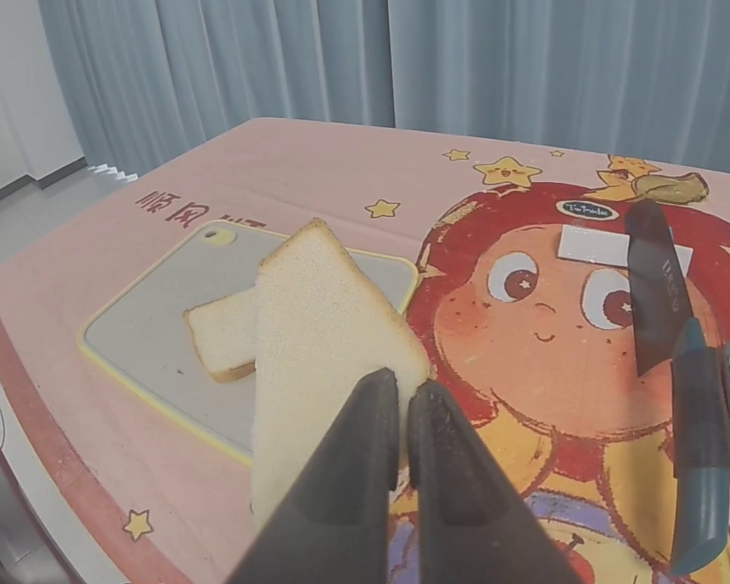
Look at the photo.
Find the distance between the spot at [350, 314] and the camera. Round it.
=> 4 inches.
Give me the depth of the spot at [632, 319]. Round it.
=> 10 inches.
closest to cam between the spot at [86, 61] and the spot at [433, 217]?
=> The spot at [433, 217].
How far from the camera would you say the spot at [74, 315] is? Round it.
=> 13 inches.
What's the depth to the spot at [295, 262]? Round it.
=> 5 inches.
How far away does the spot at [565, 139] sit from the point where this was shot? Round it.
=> 34 inches.
